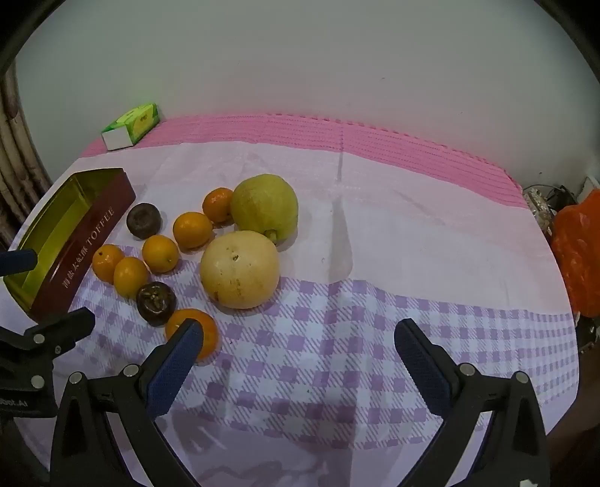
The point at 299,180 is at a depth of 0.297 m.
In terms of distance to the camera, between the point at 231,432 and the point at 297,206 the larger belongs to the point at 297,206.
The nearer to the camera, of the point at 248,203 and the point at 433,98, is the point at 248,203.
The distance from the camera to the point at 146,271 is 0.185 m.
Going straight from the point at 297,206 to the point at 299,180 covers 0.095 m.
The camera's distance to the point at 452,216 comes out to 0.281 m.
